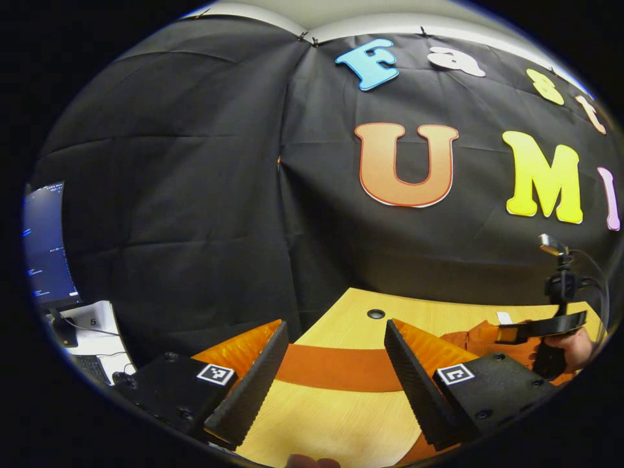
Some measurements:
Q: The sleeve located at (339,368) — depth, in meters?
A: approx. 0.326 m
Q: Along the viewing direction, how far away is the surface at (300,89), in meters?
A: approx. 0.645 m
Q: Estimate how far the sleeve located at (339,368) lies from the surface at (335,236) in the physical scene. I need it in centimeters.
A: approx. 47.5 cm
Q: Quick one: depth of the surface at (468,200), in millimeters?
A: approx. 463 mm
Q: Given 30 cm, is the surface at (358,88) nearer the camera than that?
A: no
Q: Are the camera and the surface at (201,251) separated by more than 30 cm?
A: yes
